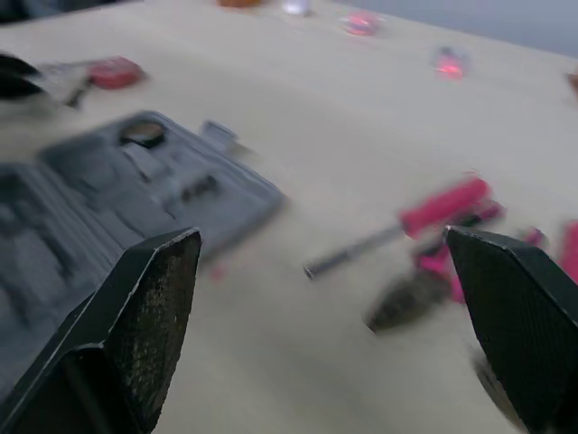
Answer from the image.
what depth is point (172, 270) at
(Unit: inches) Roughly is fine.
Approximately 3 in

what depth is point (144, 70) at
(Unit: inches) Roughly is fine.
Approximately 20 in

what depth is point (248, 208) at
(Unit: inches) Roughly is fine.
Approximately 11 in

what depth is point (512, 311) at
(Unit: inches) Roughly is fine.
Approximately 3 in

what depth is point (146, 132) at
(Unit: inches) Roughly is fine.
Approximately 14 in

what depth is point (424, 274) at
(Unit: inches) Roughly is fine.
Approximately 9 in

